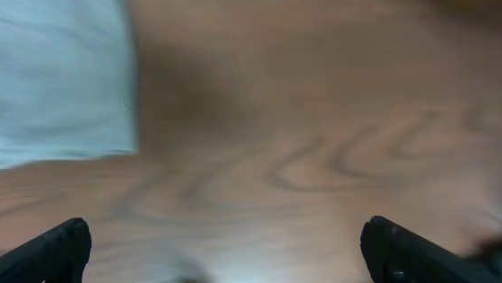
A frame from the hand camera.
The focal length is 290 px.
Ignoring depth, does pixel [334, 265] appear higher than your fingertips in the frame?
no

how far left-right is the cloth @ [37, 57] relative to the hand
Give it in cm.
25.1 to the left

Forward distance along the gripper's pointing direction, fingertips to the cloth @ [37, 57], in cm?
31.4

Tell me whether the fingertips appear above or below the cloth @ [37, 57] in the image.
below

